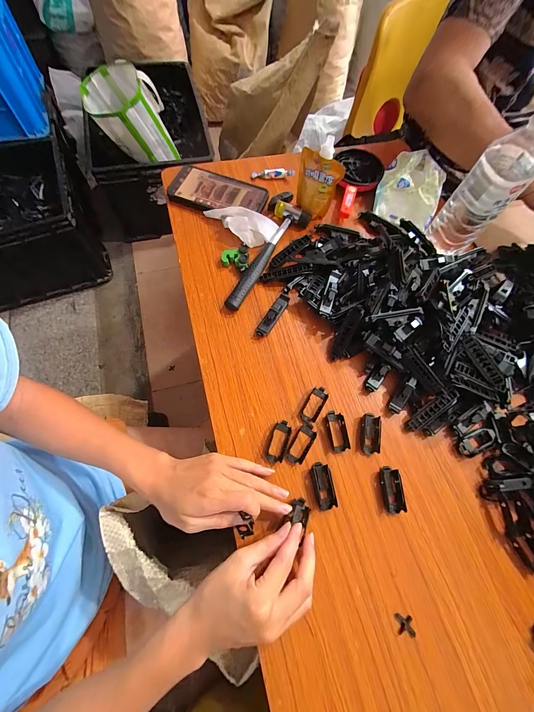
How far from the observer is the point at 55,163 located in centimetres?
102.6

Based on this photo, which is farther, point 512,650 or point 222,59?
point 222,59

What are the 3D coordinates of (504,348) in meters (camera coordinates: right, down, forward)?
(0.331, -0.011, 0.390)

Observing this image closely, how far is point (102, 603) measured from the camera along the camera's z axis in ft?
1.272

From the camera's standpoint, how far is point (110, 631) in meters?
0.380

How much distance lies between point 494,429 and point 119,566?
1.576ft

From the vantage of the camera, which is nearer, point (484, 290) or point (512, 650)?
point (512, 650)

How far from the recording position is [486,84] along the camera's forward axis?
0.486 m

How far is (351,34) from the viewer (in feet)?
4.276

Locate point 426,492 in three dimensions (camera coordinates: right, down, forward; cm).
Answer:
(19.3, 16.6, 34.0)

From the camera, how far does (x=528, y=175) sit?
1.070 ft

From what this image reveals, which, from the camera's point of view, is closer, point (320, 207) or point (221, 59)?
point (320, 207)

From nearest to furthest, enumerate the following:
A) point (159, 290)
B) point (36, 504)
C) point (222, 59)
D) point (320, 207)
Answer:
point (36, 504) → point (320, 207) → point (159, 290) → point (222, 59)

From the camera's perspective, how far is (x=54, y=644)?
329 mm

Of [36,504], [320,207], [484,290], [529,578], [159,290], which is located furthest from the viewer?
[159,290]

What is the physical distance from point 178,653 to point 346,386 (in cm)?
31.3

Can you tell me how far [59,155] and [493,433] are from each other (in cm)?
148.9

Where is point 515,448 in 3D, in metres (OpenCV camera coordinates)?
(0.309, 0.115, 0.348)

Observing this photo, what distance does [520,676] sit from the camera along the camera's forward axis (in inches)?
11.20

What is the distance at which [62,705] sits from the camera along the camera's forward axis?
0.239 meters

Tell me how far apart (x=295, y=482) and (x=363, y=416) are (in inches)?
4.75

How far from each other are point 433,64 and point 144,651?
2.483 ft

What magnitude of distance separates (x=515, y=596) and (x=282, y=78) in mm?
1453
